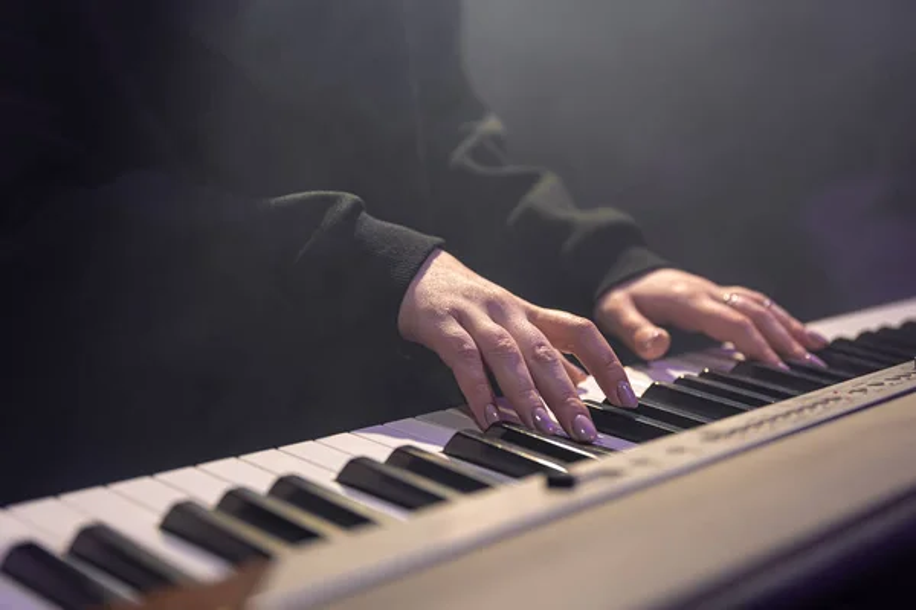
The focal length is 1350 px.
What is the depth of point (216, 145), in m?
1.327
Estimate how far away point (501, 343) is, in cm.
109.6
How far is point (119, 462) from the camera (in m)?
1.246
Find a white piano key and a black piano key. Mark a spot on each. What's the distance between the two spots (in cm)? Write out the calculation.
White piano key: at (318, 478), depth ≈ 94.0 cm
Black piano key: at (124, 560), depth ≈ 80.6 cm
Gap in the image plane ≈ 10.7 cm
Depth gap = 94.0 - 80.6 = 13.4 cm
Straight-line distance = sqrt(gap in the image plane^2 + depth gap^2) = sqrt(10.7^2 + 13.4^2) = 17.1 cm
